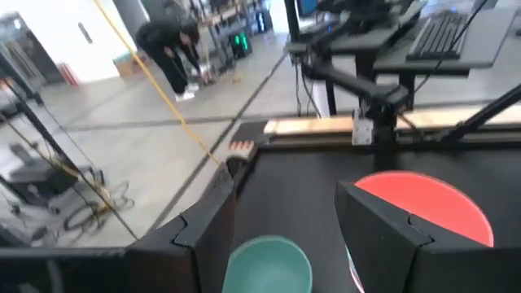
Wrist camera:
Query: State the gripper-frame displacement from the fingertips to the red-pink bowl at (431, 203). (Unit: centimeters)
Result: Go 20.5 cm to the right, 12.4 cm down and 19.4 cm forward.
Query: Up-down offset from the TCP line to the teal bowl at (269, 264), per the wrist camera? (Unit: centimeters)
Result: Approximately 29.6 cm down.
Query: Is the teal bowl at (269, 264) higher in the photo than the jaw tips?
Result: No.
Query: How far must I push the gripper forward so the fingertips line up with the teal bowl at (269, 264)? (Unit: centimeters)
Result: Something like 27.1 cm.
